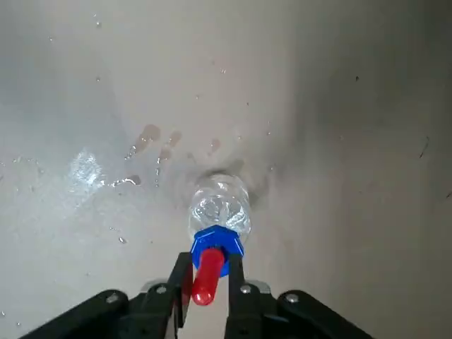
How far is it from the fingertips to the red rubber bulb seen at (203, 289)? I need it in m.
~0.016 metres

